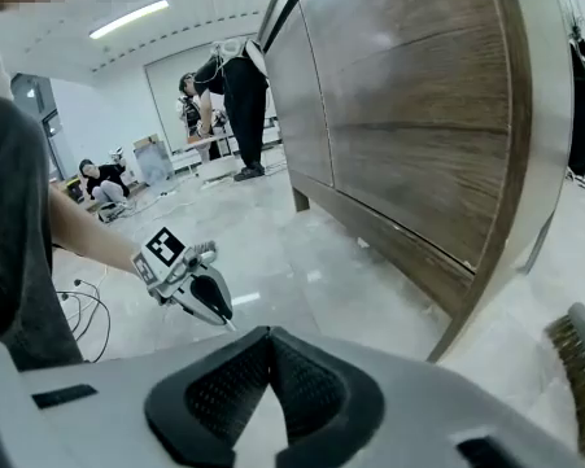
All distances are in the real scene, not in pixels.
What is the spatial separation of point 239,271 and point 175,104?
15.627ft

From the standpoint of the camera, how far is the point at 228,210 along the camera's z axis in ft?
3.69

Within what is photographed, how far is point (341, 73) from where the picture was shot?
29.2cm

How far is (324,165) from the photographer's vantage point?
19.86 inches

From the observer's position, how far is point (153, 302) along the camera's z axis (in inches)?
21.39

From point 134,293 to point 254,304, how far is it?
1.685 ft

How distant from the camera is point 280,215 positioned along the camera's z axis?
3.075 ft

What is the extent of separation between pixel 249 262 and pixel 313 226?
30.0cm

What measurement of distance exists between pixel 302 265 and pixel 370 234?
26.3cm

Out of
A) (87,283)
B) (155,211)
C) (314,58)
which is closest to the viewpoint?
(314,58)

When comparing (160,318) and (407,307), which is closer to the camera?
(407,307)

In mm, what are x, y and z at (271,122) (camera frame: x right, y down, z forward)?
(-431, -2571, 4117)

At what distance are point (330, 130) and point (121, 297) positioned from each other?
914 mm

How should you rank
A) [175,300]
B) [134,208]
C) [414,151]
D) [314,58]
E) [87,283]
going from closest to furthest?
[414,151], [175,300], [314,58], [87,283], [134,208]

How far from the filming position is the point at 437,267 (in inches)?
9.81

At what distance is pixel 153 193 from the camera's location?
2.38 meters

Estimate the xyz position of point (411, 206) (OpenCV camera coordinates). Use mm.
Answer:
(178, -40, 272)

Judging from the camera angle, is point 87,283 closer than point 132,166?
Yes

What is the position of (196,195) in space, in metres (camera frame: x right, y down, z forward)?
(-0.868, -0.358, 1.626)

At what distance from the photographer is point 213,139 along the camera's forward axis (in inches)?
67.88

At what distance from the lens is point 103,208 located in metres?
1.68

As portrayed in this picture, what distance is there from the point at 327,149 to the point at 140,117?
5.04 metres

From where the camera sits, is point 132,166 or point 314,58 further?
point 132,166
